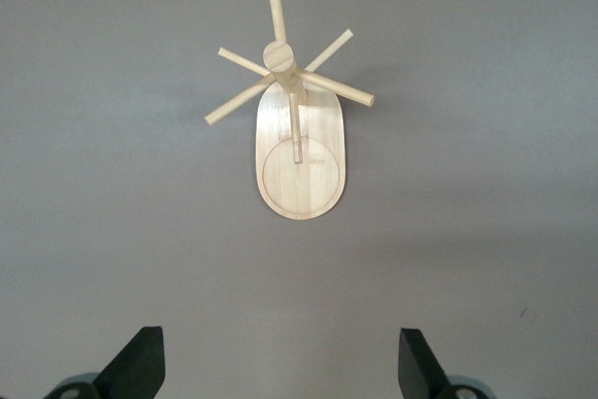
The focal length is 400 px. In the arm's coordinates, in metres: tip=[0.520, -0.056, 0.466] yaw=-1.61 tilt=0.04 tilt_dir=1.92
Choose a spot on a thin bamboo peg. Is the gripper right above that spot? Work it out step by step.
Thin bamboo peg: at (278, 26)
Spot straight below the gripper: (312, 210)
Error right in the image ≈ -0.020 m
Error up in the image ≈ 0.197 m
Image right, in the arm's axes = (cos(yaw), sin(yaw)) = (cos(-1.61), sin(-1.61)) = (-0.039, -0.999)
Image up, in the arm's axes = (-sin(yaw), cos(yaw)) = (0.999, -0.039)
Move = error right × image right + error up × image up = -0.020 × (-0.039, -0.999) + 0.197 × (0.999, -0.039) = (0.198, 0.012) m
Goal = tip + move = (0.520, -0.056) + (0.198, 0.012) = (0.718, -0.044) m
Distance to move = √(0.198² + 0.012²) = 0.198 m
Lined up (within 0.02 m)? 0.198 ≥ 0.02, so no
